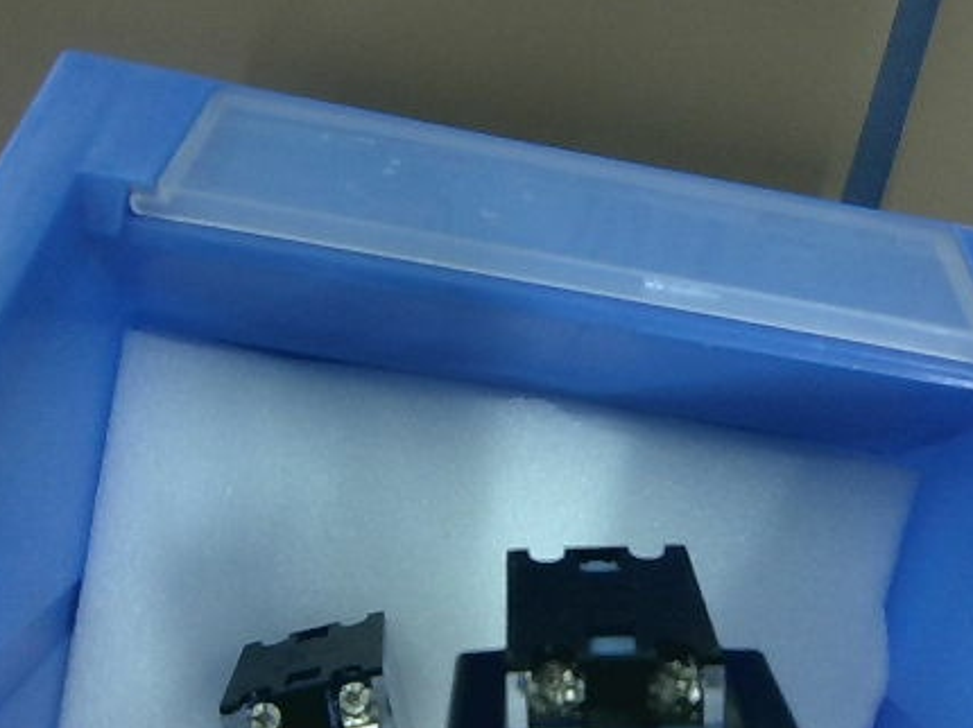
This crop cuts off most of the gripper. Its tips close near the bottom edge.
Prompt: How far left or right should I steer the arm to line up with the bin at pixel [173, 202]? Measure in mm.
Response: 72 millimetres left

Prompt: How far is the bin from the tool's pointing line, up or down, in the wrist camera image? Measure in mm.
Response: 80 millimetres up

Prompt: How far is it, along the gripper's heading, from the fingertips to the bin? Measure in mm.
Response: 24 millimetres

